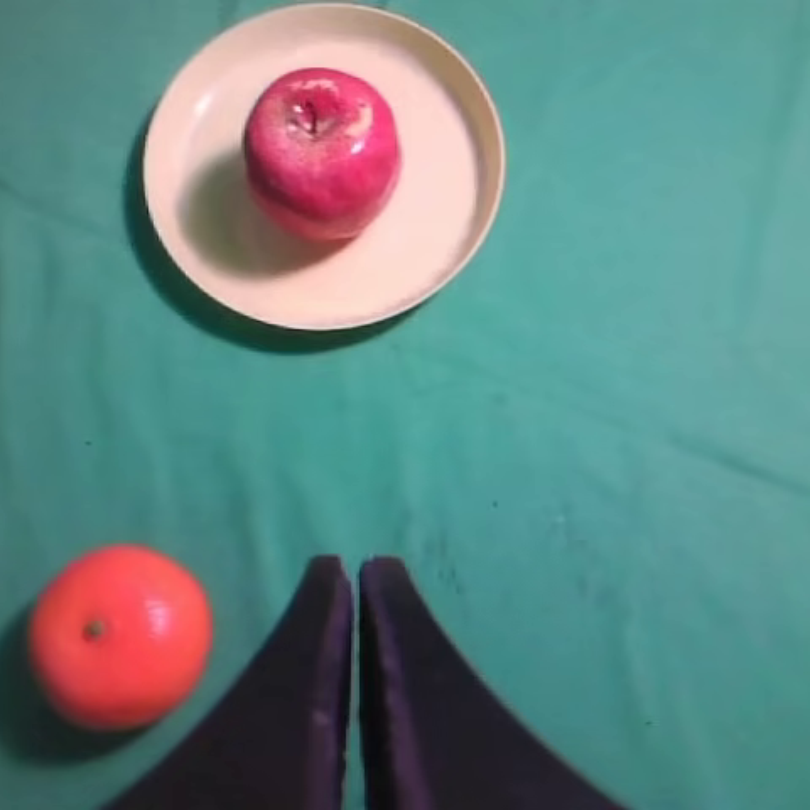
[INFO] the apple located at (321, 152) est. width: 7.0 centimeters.
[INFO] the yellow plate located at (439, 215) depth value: 44.0 centimeters.
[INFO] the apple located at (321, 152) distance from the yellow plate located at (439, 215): 9.7 centimeters.
